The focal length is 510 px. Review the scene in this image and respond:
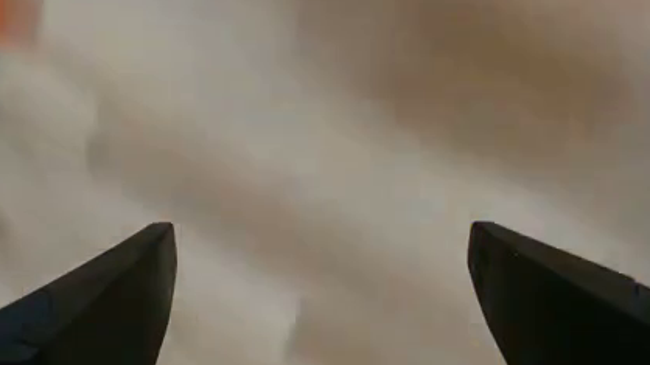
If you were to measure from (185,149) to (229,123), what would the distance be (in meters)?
0.029

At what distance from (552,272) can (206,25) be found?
199 mm

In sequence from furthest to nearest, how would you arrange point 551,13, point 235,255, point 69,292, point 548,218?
point 235,255 > point 548,218 > point 551,13 > point 69,292

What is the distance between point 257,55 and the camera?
232 mm

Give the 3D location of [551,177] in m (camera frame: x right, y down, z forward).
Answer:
(0.092, -0.002, 0.216)

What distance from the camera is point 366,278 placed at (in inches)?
9.83

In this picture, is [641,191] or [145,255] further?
[641,191]

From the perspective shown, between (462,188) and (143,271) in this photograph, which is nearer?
(143,271)

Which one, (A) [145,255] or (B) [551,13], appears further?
(B) [551,13]

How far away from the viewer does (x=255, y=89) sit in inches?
9.33

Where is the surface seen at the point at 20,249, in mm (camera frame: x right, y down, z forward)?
(-192, 42, 303)

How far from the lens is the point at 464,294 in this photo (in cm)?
23.9

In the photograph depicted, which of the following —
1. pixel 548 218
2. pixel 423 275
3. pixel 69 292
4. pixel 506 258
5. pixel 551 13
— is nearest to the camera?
pixel 69 292

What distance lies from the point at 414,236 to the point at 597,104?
3.62 inches

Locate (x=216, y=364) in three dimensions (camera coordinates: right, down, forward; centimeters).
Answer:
(-6.2, 10.3, 28.7)

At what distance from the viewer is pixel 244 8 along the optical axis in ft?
0.746

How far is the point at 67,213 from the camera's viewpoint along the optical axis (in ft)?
0.938

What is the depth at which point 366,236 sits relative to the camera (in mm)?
244

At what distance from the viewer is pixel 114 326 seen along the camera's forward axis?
0.075 m

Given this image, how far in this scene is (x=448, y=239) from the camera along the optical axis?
234 millimetres

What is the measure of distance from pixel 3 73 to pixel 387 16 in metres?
0.219

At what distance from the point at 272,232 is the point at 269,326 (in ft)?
0.178

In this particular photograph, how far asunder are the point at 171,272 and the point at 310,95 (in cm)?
14.3
